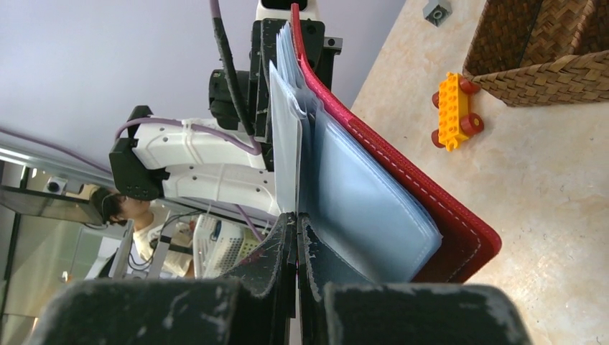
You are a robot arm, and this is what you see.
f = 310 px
Compute the depth of the yellow toy car at x=453, y=110 in camera coordinates. Answer: About 40.1cm.
Compute the depth of the blue pocket at x=358, y=208 in camera coordinates. Answer: About 11.0cm.
How far do I need to slide sideways to line up with the blue pocket at x=358, y=208? Answer: Right by 2.3cm.
What's the sideways correction so the jaws line up with the yellow toy car at x=453, y=110? Answer: Right by 19.8cm.
